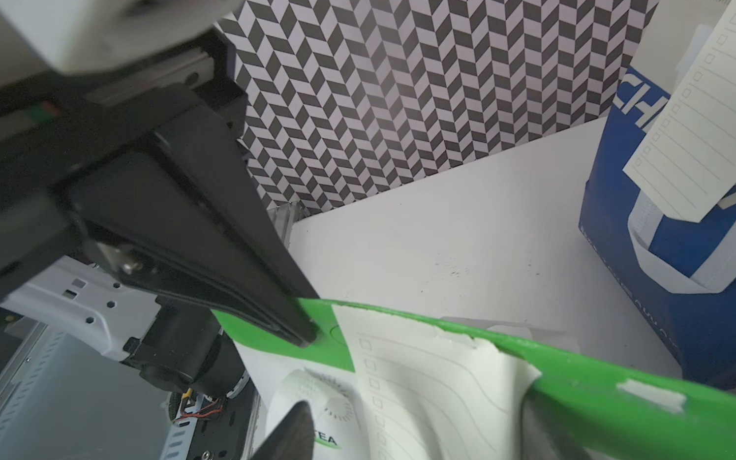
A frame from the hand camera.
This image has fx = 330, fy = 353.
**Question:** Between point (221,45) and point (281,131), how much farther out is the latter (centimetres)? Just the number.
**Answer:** 42.6

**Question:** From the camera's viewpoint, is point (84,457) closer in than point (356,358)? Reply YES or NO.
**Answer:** NO

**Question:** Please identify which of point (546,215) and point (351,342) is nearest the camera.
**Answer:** point (351,342)

